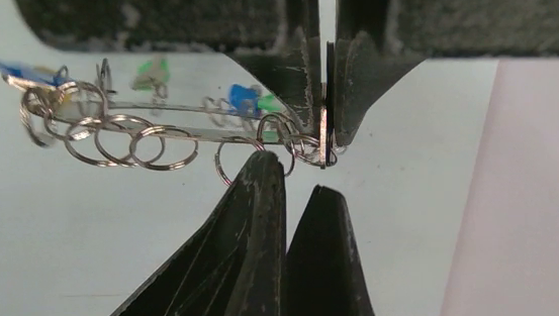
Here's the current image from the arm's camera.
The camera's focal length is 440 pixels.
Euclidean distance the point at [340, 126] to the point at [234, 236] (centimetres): 4.3
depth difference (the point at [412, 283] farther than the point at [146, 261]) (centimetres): 26.0
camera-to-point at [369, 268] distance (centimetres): 59.6
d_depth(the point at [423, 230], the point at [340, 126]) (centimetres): 53.7
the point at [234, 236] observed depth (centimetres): 11.8
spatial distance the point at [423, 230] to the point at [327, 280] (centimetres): 58.0
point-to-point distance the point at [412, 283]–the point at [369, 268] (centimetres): 11.8
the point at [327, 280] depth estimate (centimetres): 12.6
